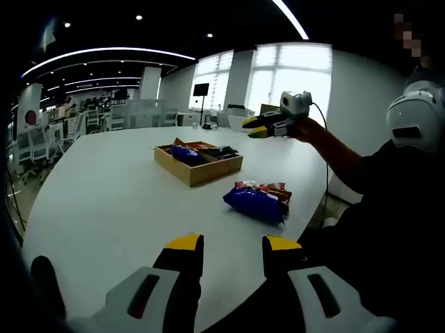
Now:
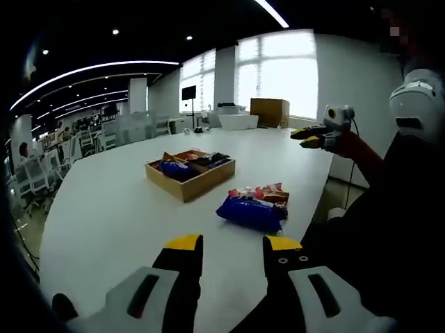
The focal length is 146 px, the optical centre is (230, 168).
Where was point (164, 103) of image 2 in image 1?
[175, 96]
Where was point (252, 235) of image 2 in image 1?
[255, 226]
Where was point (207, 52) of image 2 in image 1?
[225, 52]
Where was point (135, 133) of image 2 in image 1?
[143, 120]
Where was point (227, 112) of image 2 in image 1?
[237, 114]
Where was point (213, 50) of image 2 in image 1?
[231, 52]
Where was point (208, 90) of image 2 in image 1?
[220, 90]
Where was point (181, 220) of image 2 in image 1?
[186, 203]
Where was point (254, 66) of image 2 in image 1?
[270, 73]
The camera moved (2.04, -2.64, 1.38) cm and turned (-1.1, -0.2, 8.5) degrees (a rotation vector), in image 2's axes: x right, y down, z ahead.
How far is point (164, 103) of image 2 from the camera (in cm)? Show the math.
In image 1: (175, 96)
Lens distortion: too large to triangulate
Depth ≈ 471.5 cm
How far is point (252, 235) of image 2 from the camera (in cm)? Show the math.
In image 1: (255, 226)
Lens distortion: too large to triangulate
Depth ≈ 22.7 cm
